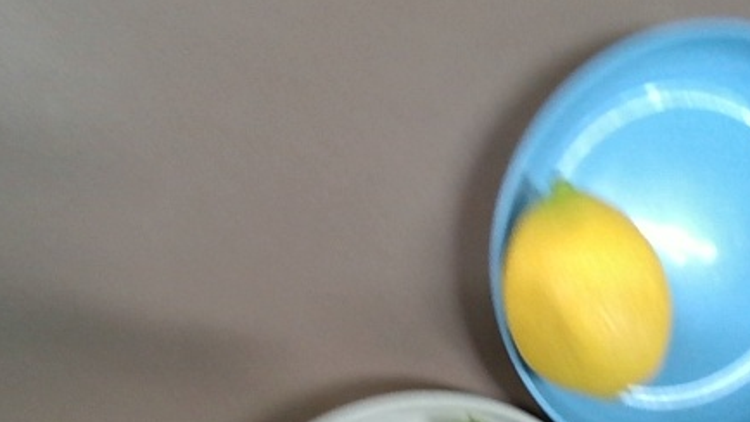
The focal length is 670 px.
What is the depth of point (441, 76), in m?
0.289
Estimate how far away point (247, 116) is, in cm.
27.8
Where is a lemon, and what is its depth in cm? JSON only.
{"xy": [584, 284], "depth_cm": 24.1}
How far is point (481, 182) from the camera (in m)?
0.298
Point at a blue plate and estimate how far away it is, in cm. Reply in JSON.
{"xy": [719, 128], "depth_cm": 30.1}
